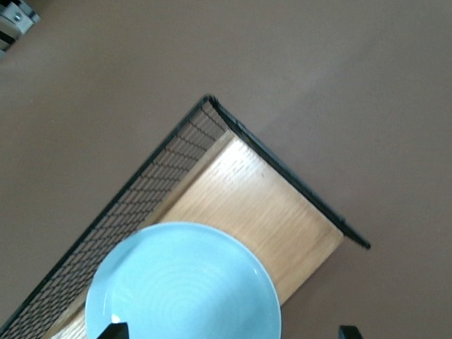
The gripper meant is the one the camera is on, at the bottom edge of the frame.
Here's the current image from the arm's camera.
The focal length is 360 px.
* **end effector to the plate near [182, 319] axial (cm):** 16.8
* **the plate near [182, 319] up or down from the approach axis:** down
